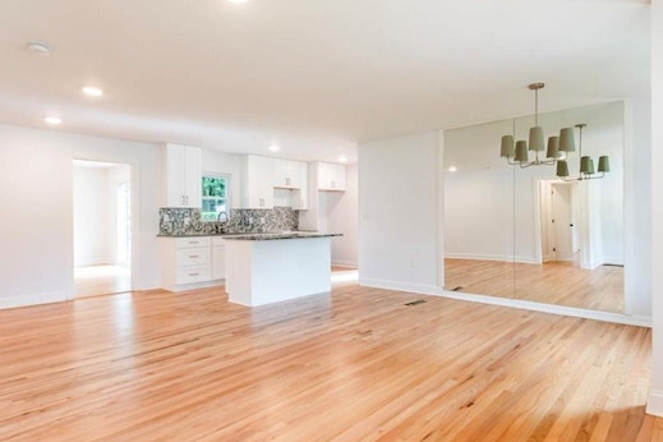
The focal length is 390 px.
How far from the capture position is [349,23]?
2.52 metres

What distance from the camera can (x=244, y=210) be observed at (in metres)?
7.82

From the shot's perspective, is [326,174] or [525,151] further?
[326,174]

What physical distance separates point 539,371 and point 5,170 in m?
6.44

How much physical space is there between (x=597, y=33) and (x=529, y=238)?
3.08 meters

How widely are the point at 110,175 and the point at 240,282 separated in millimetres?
6892

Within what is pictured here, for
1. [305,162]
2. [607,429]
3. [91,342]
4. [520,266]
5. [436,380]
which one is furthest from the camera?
[305,162]

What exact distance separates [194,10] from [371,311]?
145 inches

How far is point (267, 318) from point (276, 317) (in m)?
0.11

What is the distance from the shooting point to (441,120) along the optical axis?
17.2 feet

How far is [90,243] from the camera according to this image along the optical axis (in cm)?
985

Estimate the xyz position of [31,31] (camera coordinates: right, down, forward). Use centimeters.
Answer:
(-198, -125, 254)

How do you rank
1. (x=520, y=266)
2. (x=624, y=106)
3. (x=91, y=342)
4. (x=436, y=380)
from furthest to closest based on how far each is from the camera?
(x=520, y=266)
(x=624, y=106)
(x=91, y=342)
(x=436, y=380)

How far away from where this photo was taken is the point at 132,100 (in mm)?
4048

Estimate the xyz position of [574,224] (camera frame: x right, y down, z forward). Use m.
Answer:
(3.12, 0.04, 5.06)

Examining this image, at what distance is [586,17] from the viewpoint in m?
2.49

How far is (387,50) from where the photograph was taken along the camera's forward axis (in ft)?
9.61

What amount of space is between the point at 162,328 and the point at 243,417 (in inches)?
86.8

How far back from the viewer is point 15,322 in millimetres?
4336

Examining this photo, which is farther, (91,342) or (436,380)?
(91,342)

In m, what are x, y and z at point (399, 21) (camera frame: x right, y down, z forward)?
(0.43, -1.28, 2.50)

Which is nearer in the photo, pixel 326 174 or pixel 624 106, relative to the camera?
pixel 624 106

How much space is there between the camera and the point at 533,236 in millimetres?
5256
